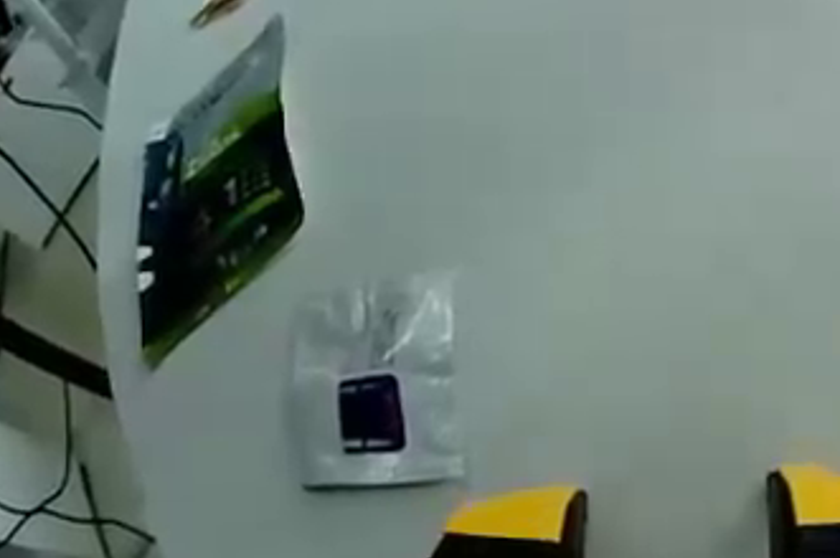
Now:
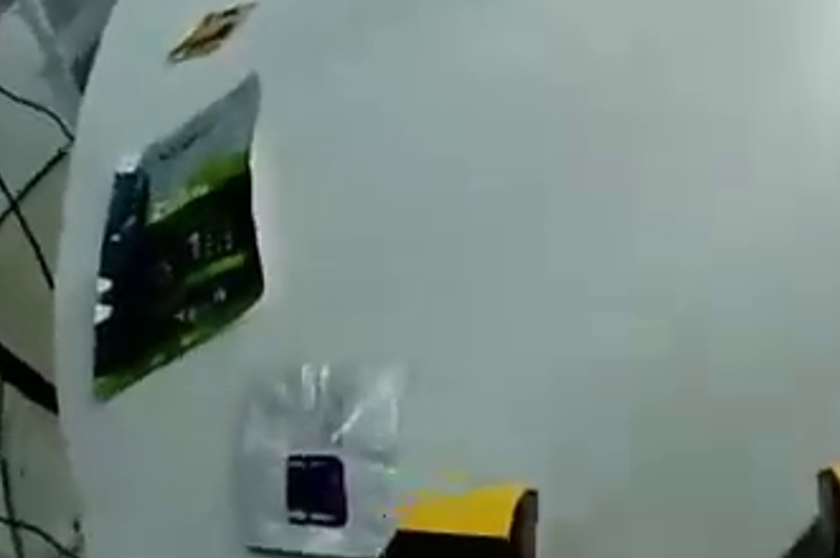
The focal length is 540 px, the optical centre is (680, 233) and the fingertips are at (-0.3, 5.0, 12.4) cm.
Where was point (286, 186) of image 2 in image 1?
[318, 119]
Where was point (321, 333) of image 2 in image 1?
[365, 249]
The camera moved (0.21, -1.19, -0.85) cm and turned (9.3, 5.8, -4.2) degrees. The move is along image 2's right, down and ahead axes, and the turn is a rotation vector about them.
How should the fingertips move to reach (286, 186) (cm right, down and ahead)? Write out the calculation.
Same point in image 1: (318, 119)
Lens distortion: too large to triangulate
Depth ≈ 18.7 cm
Right of the camera ≈ -17.1 cm
Down from the camera ≈ -2.0 cm
From the fingertips = (right, down, depth) − fingertips = (-17.1, -2.0, 18.7) − (-0.3, 5.0, 12.4) = (-16.8, -7.0, 6.3) cm
Is that point where the fingertips would close? no
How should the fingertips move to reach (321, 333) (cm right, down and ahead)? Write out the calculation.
Same point in image 1: (365, 249)
Lens distortion: too large to triangulate
Depth ≈ 15.3 cm
Right of the camera ≈ -12.4 cm
Down from the camera ≈ 3.4 cm
From the fingertips = (right, down, depth) − fingertips = (-12.4, 3.4, 15.3) − (-0.3, 5.0, 12.4) = (-12.1, -1.6, 2.9) cm
Is that point where the fingertips would close? no
